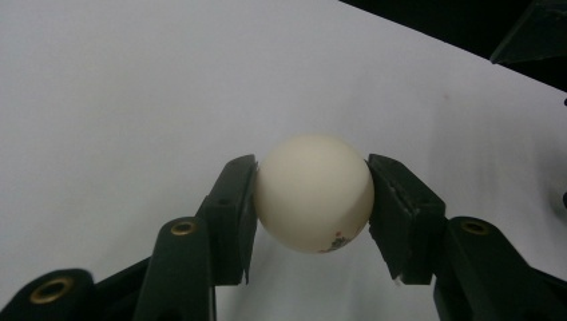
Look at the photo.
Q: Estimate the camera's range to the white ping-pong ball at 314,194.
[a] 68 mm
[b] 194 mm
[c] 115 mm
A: [a]
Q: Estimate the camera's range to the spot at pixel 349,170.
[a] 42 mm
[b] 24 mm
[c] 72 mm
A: [c]
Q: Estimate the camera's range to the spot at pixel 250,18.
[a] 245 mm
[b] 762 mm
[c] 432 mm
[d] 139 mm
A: [a]
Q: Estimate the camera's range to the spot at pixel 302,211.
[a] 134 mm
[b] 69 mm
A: [b]
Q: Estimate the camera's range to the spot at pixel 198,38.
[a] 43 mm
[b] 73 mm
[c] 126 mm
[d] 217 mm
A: [d]
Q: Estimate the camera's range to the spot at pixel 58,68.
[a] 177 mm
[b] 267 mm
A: [a]
